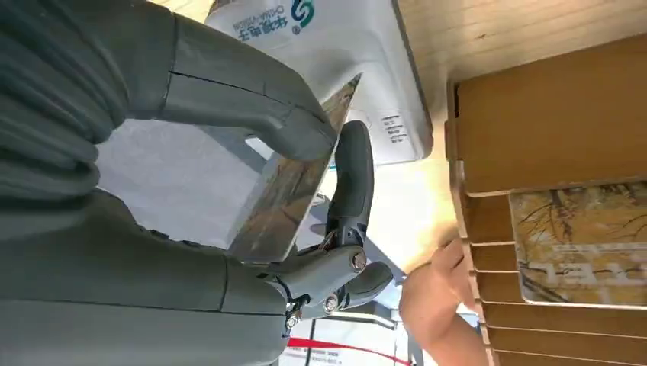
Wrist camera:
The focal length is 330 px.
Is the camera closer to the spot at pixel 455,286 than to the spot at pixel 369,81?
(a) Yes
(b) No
b
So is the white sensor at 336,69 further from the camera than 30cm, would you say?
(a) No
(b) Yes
a
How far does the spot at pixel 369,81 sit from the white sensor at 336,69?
1.7cm.
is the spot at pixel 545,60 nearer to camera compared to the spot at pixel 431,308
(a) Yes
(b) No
a
